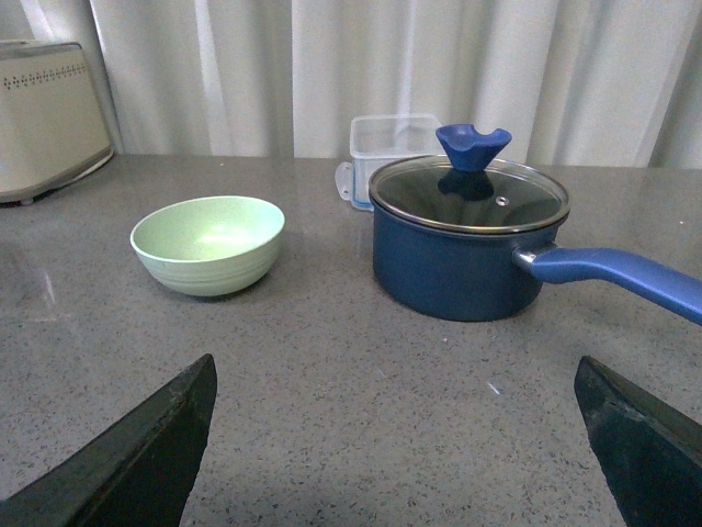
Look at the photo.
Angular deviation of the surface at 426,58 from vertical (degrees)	1 degree
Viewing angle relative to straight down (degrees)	60 degrees
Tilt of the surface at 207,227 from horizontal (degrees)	65 degrees
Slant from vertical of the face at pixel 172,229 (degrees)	21 degrees
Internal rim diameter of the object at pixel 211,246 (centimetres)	12.3 centimetres
